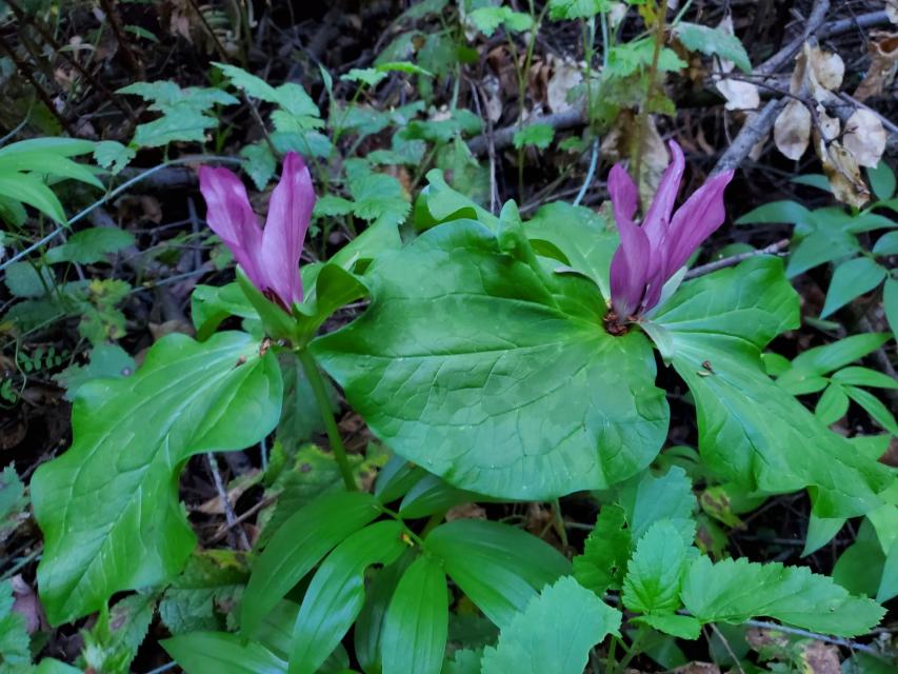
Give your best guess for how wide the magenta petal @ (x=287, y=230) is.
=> Around 1.6 centimetres.
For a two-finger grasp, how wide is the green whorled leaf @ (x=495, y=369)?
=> Around 12.3 centimetres.
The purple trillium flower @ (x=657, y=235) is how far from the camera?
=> Around 36.9 centimetres.
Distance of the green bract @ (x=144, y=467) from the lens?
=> Around 34.7 centimetres.
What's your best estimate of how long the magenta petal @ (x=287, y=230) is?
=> Around 5.9 centimetres.
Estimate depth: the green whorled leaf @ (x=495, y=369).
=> Around 35.1 centimetres.
